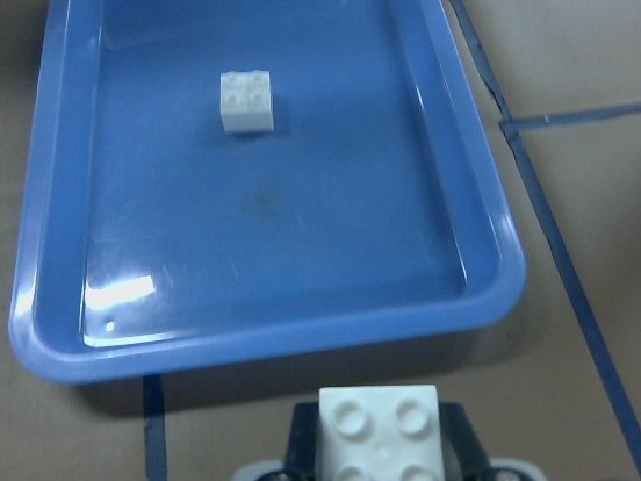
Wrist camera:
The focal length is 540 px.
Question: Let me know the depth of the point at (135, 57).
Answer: 15.3 in

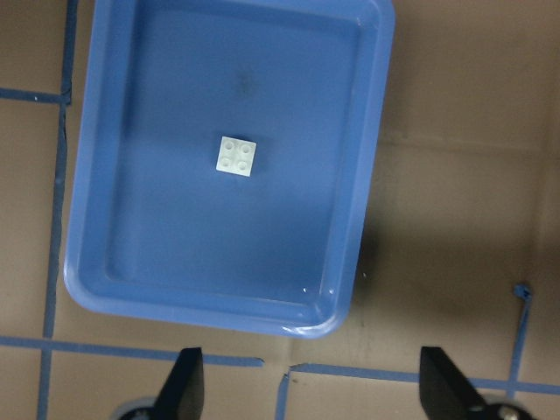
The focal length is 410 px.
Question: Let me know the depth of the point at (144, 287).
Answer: 15.8 in

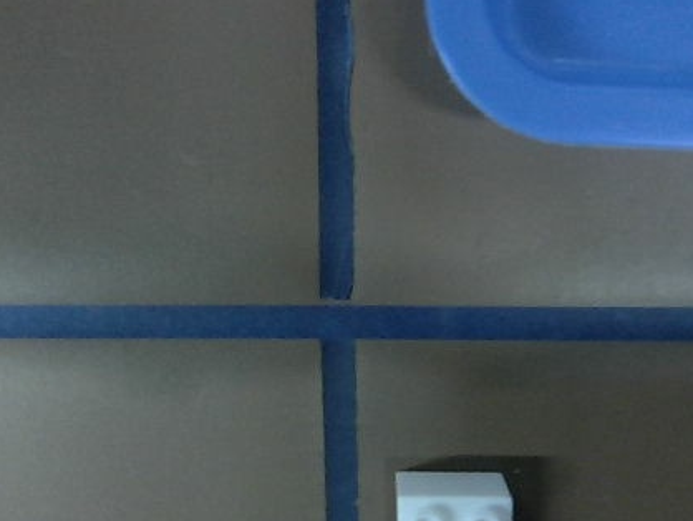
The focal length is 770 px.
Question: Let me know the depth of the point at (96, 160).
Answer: 9.0 in

